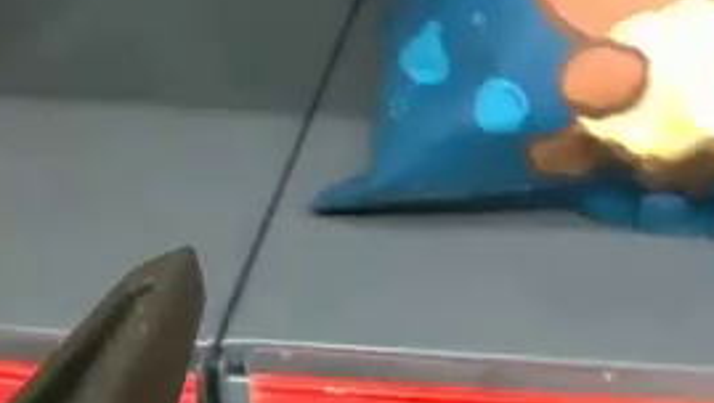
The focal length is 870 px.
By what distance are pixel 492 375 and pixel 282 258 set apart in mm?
78

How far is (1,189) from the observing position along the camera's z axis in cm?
31.5

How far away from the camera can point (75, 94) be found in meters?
0.363

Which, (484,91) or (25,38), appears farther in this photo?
(25,38)

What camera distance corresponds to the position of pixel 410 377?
0.234 m

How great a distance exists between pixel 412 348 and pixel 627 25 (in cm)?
10.3

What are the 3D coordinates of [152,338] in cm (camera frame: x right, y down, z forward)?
(-2.4, 1.7, 10.7)

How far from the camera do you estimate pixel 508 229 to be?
10.68 inches

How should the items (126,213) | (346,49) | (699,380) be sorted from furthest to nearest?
(346,49)
(126,213)
(699,380)

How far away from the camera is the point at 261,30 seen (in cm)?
39.7

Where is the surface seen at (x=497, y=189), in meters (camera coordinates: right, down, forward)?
(0.043, -0.003, 0.260)

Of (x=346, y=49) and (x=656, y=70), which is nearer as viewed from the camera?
(x=656, y=70)

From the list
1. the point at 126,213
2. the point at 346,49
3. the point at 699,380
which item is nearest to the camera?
the point at 699,380

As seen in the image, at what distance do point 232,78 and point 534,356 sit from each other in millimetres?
189

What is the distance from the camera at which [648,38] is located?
8.69 inches

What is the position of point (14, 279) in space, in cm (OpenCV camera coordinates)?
(-10.2, 2.5, 27.5)

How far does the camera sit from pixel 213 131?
0.334 meters

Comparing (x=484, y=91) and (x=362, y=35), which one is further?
(x=362, y=35)

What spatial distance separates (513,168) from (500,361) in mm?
58

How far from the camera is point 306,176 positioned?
0.305 m

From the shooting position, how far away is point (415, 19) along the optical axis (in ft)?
0.851

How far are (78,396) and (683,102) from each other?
17.7cm

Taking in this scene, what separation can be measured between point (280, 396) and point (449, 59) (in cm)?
10.4
